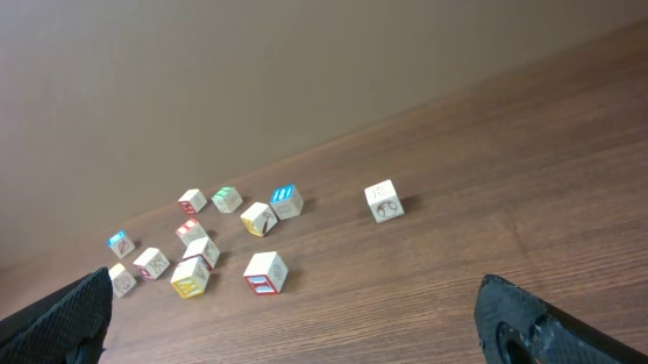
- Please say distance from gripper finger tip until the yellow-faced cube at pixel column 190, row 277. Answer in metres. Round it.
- approx. 0.36 metres
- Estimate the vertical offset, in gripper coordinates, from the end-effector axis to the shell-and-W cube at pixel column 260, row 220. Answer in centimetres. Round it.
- down: 20 centimetres
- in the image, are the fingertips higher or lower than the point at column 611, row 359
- higher
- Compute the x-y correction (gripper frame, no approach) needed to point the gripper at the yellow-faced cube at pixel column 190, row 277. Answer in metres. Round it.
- left: 0.12 metres and down: 0.23 metres
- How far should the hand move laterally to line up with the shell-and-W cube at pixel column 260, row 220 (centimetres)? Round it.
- left: 5 centimetres
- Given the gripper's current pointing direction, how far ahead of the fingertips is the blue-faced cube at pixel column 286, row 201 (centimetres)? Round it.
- approx. 33 centimetres
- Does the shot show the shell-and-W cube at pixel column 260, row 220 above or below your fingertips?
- above
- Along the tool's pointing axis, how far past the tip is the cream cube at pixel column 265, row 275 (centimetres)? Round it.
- approx. 21 centimetres
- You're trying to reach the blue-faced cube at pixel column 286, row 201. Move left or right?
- left
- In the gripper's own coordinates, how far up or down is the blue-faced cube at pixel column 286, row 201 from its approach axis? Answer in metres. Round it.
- down: 0.18 metres
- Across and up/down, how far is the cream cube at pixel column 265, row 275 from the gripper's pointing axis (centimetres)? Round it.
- left: 3 centimetres and down: 19 centimetres
